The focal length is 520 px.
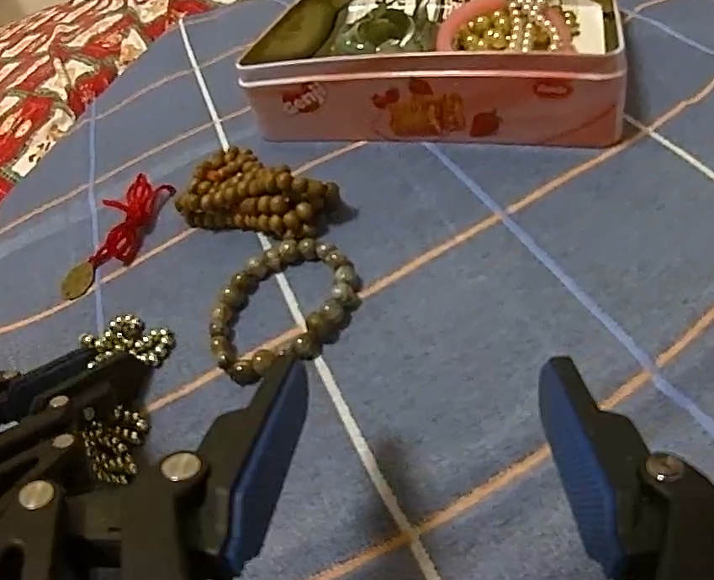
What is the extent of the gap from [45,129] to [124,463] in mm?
357

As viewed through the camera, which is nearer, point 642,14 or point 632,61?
point 632,61

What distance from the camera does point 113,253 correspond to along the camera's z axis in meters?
0.25

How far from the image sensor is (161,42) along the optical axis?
39.8 cm

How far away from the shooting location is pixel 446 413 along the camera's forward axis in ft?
0.52

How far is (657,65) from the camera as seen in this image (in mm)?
235

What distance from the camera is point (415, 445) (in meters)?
0.15

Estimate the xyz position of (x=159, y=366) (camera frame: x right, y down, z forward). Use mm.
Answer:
(-82, 33, 202)

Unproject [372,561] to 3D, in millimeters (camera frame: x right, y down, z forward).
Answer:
(2, 80, 136)

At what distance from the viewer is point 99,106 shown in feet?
1.18

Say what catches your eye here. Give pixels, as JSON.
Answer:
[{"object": "bracelet", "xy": [283, 306]}]

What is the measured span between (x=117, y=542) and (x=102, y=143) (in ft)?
1.07

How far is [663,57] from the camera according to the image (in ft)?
0.78

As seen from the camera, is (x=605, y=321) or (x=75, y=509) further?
(x=605, y=321)

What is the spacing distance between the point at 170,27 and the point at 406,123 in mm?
306

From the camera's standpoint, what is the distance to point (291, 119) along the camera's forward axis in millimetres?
261

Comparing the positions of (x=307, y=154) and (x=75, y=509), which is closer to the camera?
(x=75, y=509)

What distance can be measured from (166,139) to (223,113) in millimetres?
41
